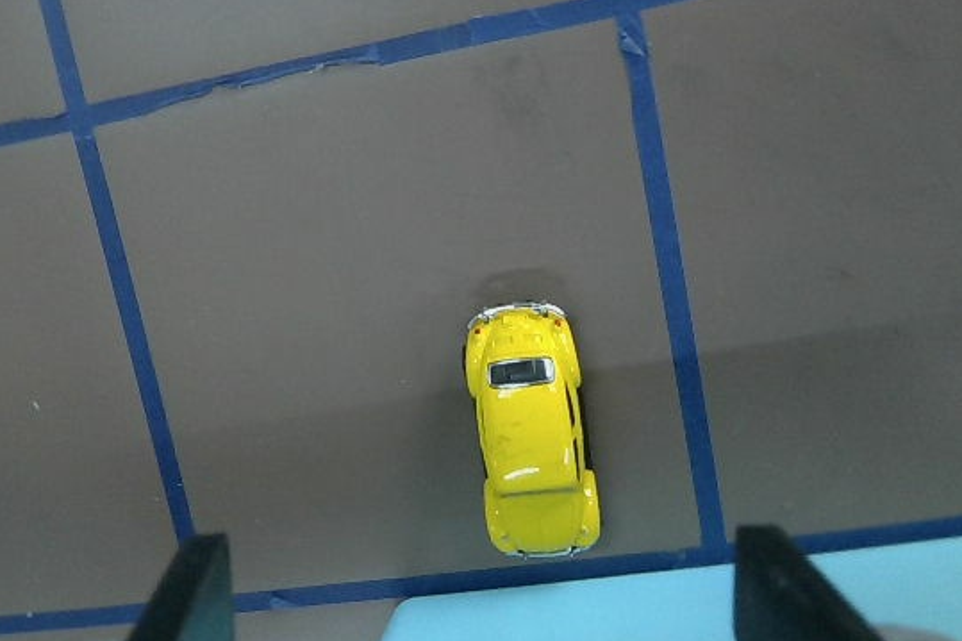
Looking at the picture, what's the actual width of the car? Reply in plain English.

It's about 4.0 cm across.

I'd like the real length of the car, please. Reply in plain English.

Roughly 10.6 cm at its longest.

Please tell me the depth of the car as seen from the camera. Reply in plain English.

It's about 32.8 cm away.

